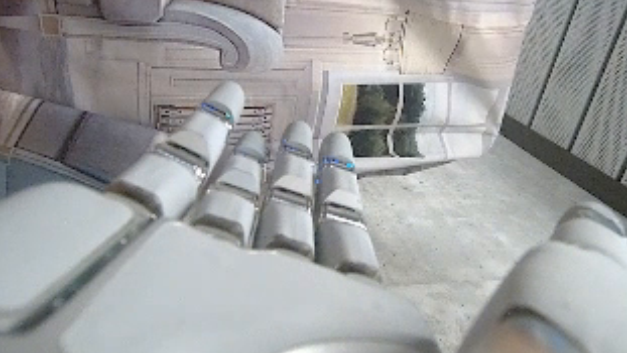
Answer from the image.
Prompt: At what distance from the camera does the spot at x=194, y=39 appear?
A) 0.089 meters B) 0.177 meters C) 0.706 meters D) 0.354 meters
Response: C

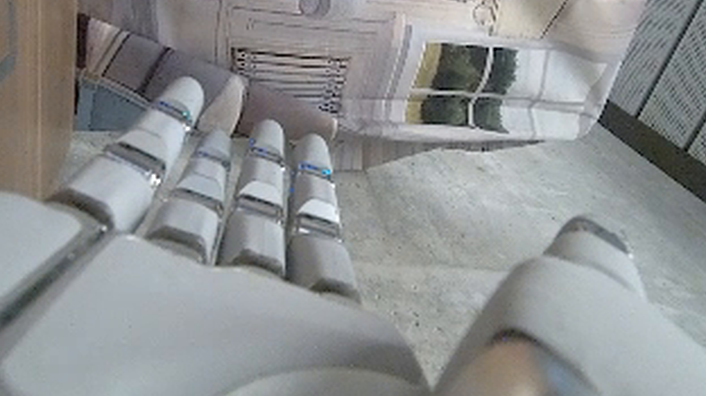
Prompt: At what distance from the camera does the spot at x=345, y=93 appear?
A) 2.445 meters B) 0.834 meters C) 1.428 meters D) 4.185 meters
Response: B

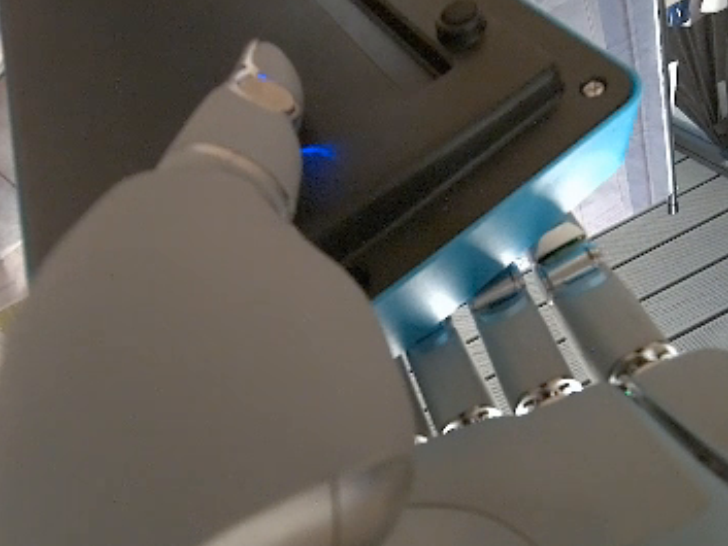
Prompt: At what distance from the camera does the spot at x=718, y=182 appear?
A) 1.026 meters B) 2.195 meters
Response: B

